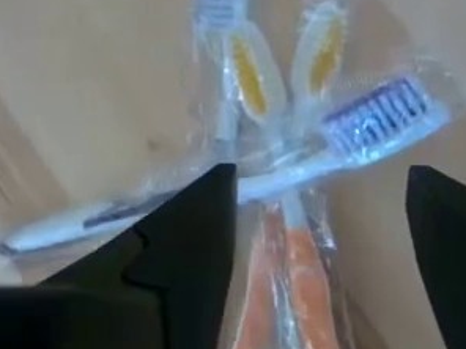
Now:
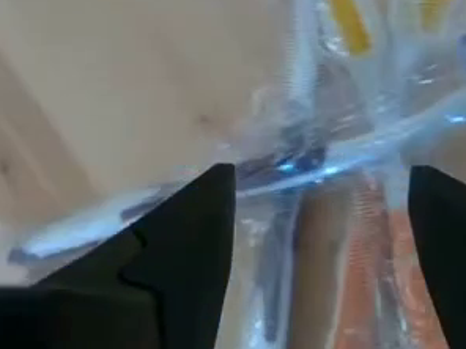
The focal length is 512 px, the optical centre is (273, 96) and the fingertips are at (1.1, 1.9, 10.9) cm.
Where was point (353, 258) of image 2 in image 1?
[257, 265]
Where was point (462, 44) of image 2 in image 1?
[322, 123]
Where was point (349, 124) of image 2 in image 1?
[257, 163]
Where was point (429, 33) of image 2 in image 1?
[314, 96]
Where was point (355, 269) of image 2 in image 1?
[257, 273]
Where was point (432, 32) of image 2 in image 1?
[316, 95]
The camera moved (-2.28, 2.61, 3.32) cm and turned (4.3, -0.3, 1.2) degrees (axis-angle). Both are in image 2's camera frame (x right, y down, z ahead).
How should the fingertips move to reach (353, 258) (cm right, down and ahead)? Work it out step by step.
Same point in image 1: (257, 265)
Lens distortion: small
Without the rotation = (257, 265) rotated by (-4.3, 0.3, -1.2) degrees = (263, 309)
Parallax in x = 263 - 353 = -90 px
Pixels from centre = 263 - 273 = -10 px
Depth = (focal length × move right - pixels from centre × move ahead) / parallax = (512 × (-2.28) - (-10) × 3.32) / (-90) = (-1167.36 - (-33.2)) / (-90) = -1134.16 / (-90) = 12.6 cm
Right of the camera = (x - centre x) × depth / focal length = (353 - 273) × 12.6 / 512 = 2.0 cm
Down from the camera = (y - centre y) × depth / focal length = (258 - 96) × 12.6 / 512 = 4.0 cm
Offset = (right, down, depth) - fingertips = (2.0, 4.0, 12.6) - (1.1, 1.9, 10.9) = (0.9, 2.1, 1.7) cm
Would closing now pinch that exact spot? no
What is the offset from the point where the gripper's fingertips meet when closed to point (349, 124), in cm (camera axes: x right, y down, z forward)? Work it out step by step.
Same point in image 1: (257, 163)
Lens distortion: small
Without the rotation = (257, 163) rotated by (-4.3, 0.3, -1.2) degrees = (261, 203)
Parallax in x = 261 - 349 = -88 px
Pixels from centre = 261 - 273 = -12 px
Depth = (focal length × move right - pixels from centre × move ahead) / parallax = (512 × (-2.28) - (-12) × 3.32) / (-88) = (-1167.36 - (-39.84)) / (-88) = -1127.52 / (-88) = 12.8 cm
Right of the camera = (x - centre x) × depth / focal length = (349 - 273) × 12.8 / 512 = 1.9 cm
Down from the camera = (y - centre y) × depth / focal length = (124 - 96) × 12.8 / 512 = 0.7 cm
Offset = (right, down, depth) - fingertips = (1.9, 0.7, 12.8) - (1.1, 1.9, 10.9) = (0.8, -1.2, 1.9) cm
Would closing now pinch that exact spot? no
